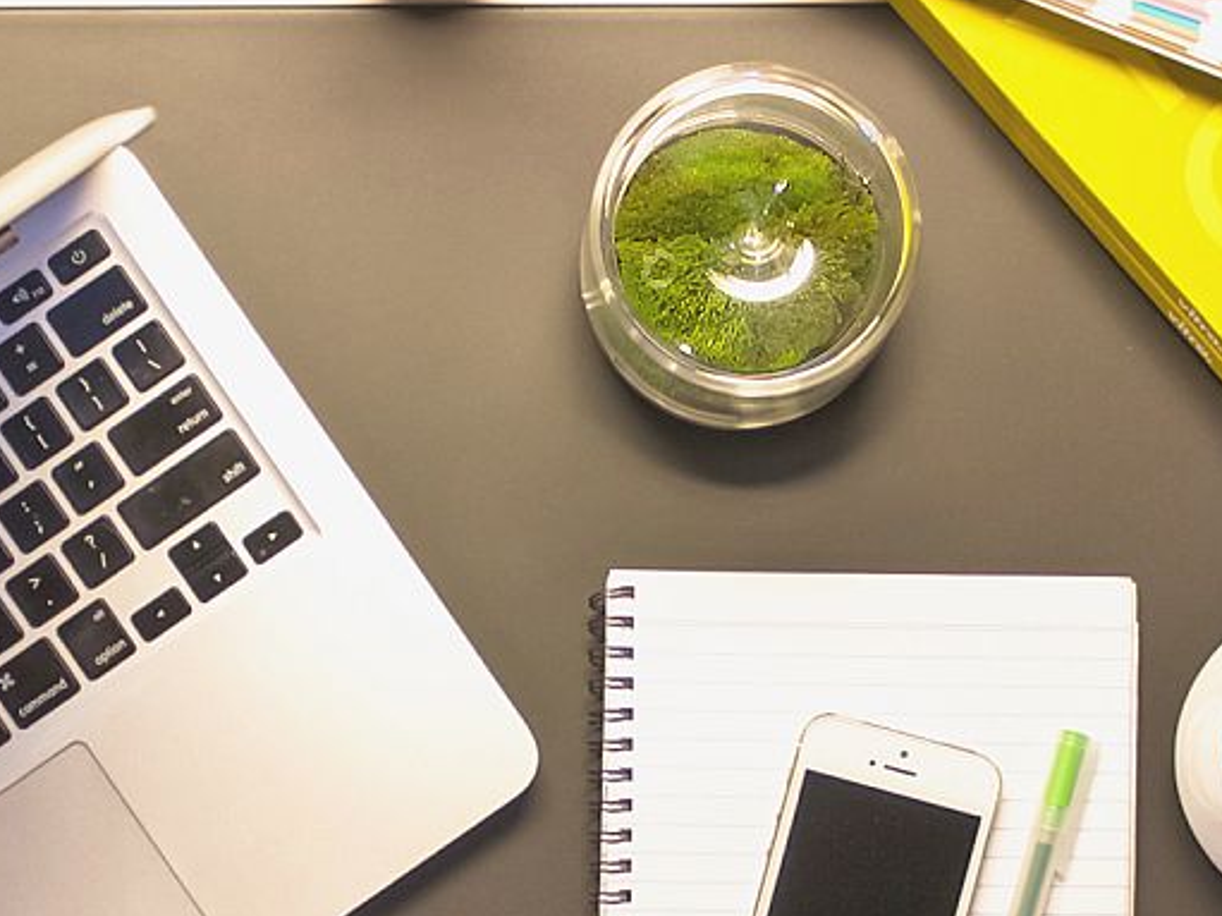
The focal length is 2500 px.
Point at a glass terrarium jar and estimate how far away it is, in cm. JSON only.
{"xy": [747, 247], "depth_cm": 67.2}
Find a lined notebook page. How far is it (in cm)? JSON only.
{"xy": [701, 902], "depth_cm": 68.8}
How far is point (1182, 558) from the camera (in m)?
0.699
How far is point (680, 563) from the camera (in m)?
0.699
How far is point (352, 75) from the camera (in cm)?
69.5
